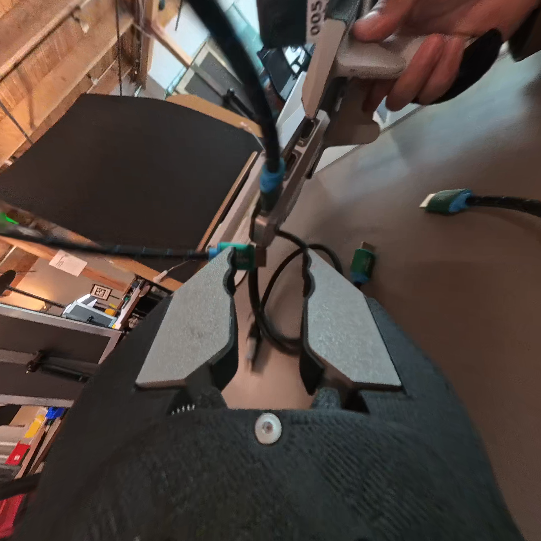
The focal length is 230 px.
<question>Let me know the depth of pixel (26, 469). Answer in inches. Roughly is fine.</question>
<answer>~66 in</answer>
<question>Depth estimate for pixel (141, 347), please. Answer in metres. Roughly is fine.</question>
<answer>~0.07 m</answer>
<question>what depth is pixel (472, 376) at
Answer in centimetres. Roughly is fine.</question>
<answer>~13 cm</answer>
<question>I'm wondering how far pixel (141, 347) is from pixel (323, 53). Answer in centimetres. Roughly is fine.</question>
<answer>~19 cm</answer>
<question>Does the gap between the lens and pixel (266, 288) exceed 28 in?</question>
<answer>No</answer>
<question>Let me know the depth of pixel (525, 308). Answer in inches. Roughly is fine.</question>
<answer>~5 in</answer>
